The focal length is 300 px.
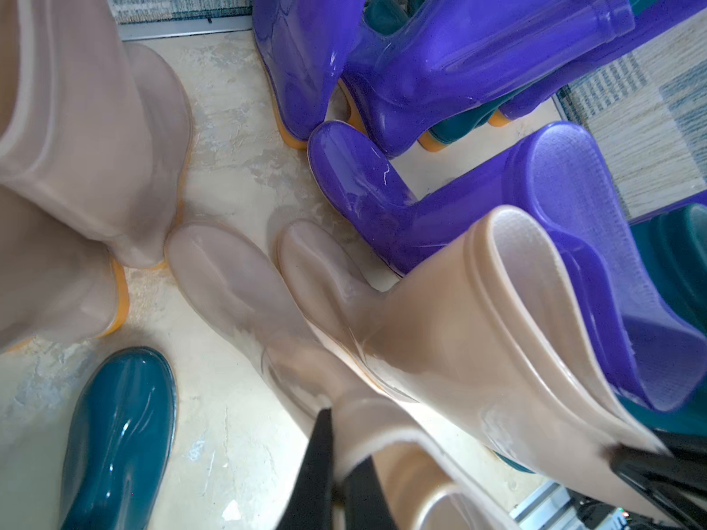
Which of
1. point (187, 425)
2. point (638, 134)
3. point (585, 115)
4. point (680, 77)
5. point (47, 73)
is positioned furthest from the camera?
point (585, 115)

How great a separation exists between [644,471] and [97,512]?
0.350 meters

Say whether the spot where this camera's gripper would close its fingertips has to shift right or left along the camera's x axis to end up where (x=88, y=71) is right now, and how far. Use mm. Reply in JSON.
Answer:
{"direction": "left", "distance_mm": 102}

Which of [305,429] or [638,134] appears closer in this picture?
[305,429]

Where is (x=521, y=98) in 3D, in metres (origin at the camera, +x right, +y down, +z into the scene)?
(0.262, -0.245, 0.470)

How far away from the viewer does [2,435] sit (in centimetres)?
26.0

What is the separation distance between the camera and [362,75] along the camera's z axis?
0.373 m

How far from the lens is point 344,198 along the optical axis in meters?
0.342

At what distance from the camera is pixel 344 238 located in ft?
1.303

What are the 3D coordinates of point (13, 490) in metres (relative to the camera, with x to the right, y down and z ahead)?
(-0.304, 0.190, 0.257)

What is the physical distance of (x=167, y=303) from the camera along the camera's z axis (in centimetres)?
32.0

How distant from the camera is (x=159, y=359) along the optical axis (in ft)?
0.935

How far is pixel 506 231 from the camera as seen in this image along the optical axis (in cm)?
13.7

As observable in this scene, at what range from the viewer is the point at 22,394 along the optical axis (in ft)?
0.884

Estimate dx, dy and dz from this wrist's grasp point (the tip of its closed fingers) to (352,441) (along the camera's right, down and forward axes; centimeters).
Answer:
(0.3, -0.2, -1.3)

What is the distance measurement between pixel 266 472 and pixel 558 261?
338 mm

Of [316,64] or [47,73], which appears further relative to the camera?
[316,64]

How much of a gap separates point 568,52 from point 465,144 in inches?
9.42

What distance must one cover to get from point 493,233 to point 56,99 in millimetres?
172

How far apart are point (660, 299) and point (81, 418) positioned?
427 millimetres

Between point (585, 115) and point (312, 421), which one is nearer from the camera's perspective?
point (312, 421)

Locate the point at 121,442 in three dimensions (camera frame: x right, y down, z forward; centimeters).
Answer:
(-19.6, 14.1, 24.6)

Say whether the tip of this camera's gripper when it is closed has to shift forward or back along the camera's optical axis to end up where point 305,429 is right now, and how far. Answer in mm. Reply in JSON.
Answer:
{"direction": "forward", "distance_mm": 35}

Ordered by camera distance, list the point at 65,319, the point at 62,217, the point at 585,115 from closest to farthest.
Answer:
the point at 62,217 → the point at 65,319 → the point at 585,115

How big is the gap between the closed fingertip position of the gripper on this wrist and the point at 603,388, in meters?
0.118

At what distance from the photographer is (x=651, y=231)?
193mm

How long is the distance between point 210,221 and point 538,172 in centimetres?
33.1
